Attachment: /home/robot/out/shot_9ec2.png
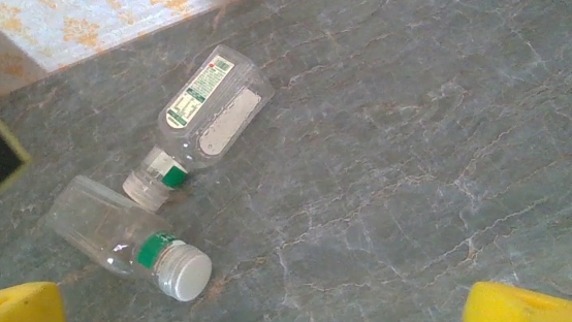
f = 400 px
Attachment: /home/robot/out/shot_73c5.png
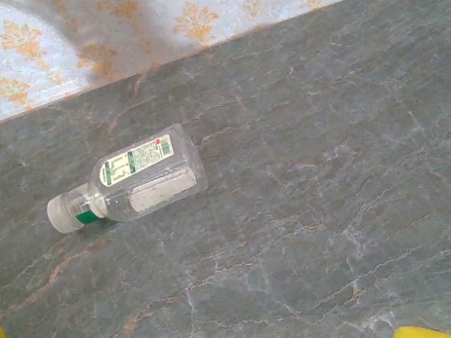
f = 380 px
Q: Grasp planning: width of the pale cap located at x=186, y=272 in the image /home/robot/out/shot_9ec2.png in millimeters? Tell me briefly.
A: 40 mm, roughly.
